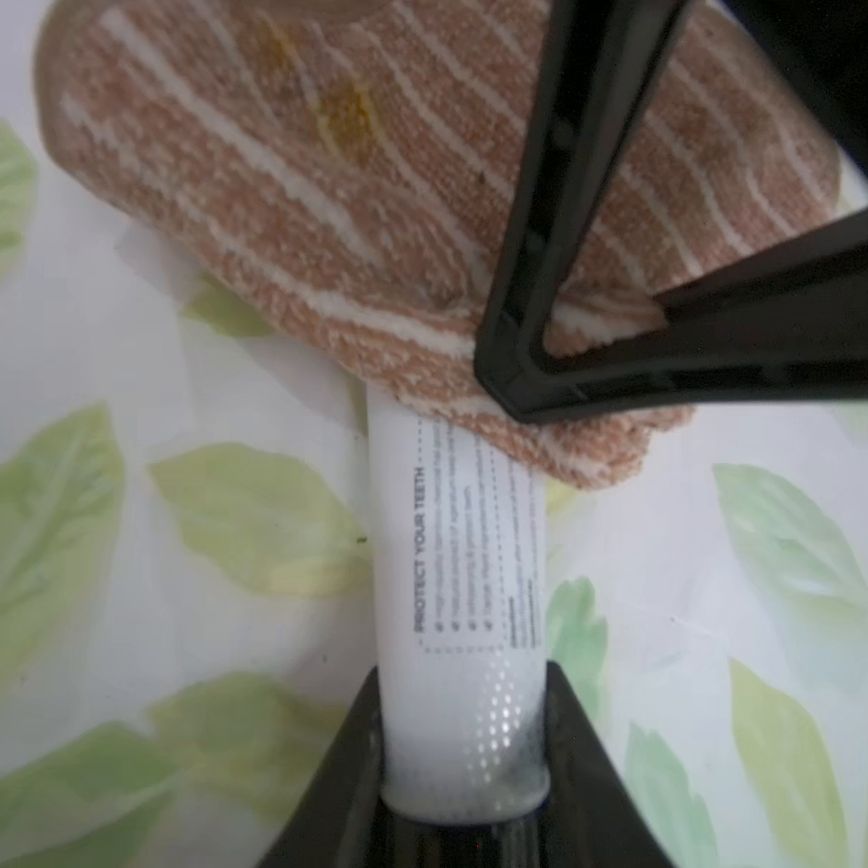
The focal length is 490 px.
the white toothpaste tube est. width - 1.2 inches
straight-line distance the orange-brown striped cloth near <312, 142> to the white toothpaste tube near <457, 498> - 2.8 inches
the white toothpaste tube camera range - 3.5 inches
